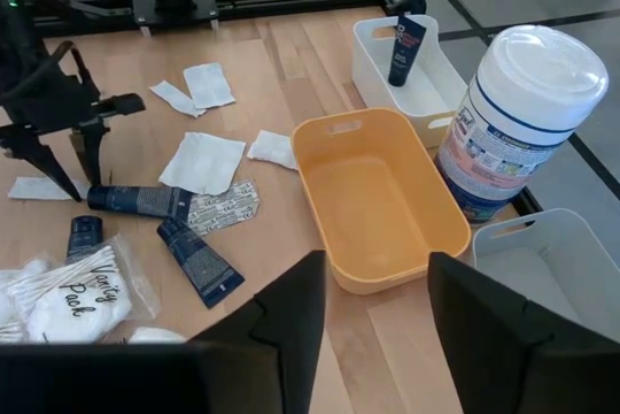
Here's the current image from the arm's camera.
Q1. I want a half-size crop that includes the black tube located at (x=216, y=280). Which half do I discard, right or left? Answer in JSON.
A1. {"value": "right"}

Q2. Using clock directions with 12 straight ahead, is the black tube nearer 9 o'clock or 3 o'clock for someone behind the camera facing the same way? Answer in JSON.
A2. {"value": "9 o'clock"}

